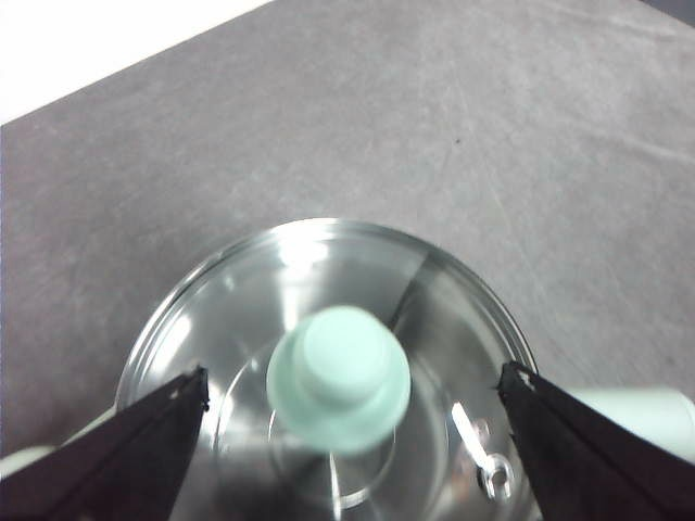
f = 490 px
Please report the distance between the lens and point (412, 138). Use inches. Roughly 18.4in from the viewpoint.
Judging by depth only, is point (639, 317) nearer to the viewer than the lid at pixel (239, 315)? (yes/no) no
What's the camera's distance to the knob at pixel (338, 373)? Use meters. It's roughly 0.149m from the lens.
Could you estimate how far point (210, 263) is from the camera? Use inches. It's 8.1in away.
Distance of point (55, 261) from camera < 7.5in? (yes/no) no
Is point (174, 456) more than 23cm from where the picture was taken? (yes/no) no
